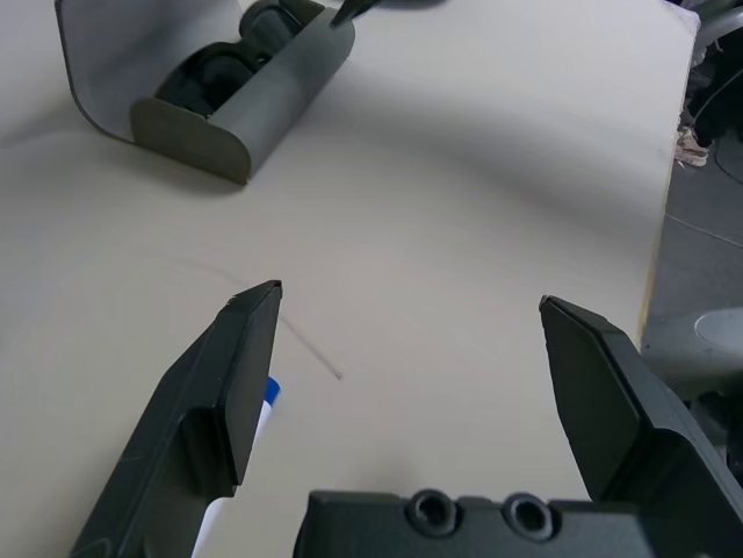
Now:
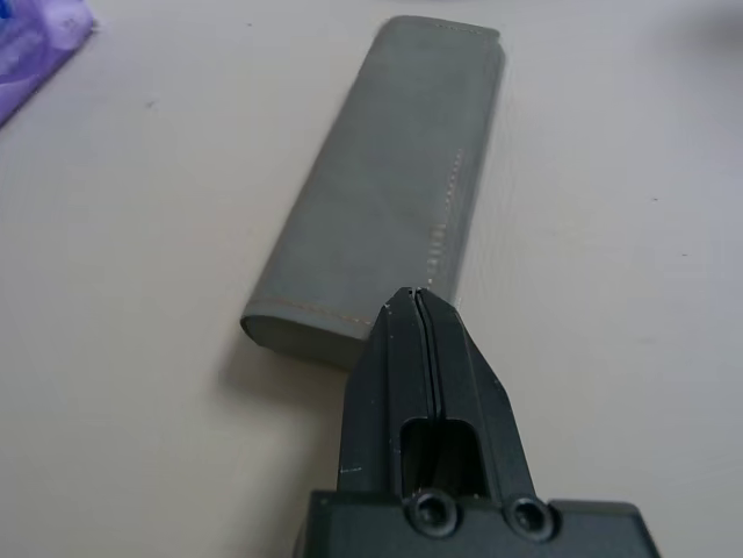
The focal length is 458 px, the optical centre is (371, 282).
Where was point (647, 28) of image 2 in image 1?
[463, 65]
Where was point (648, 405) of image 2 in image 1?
[388, 228]
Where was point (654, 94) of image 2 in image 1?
[453, 97]
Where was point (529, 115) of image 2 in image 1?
[370, 87]
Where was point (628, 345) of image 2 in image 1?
[387, 202]
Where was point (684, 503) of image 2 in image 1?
[390, 270]
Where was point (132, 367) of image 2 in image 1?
[51, 147]
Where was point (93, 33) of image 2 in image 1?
out of view
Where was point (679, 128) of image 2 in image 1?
[461, 116]
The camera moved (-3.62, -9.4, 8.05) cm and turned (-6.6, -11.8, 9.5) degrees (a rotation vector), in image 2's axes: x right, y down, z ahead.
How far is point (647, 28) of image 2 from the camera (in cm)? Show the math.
In image 1: (463, 65)
Lens distortion: small
Without the rotation = (463, 65) rotated by (6.6, 11.8, -9.5) degrees = (529, -42)
Shift in x = 529 - 647 = -118 px
Pixels from centre = 529 - 371 = 158 px
Depth = (focal length * move right - pixels from centre * move ahead) / shift = (458 * (-3.62) - 158 * 8.05) / (-118) = (-1657.96 - 1271.9) / (-118) = -2929.86 / (-118) = 24.8 cm
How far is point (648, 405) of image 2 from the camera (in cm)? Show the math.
In image 1: (388, 228)
Lens distortion: small
Without the rotation = (388, 228) rotated by (6.6, 11.8, -9.5) degrees = (471, 161)
Shift in y = 161 - 405 = -244 px
Pixels from centre = 161 - 282 = -121 px
Depth = (focal length * move down - pixels from centre * move ahead) / shift = (458 * (-9.4) - (-121) * 8.05) / (-244) = (-4305.2 - (-974.05)) / (-244) = -3331.15 / (-244) = 13.7 cm
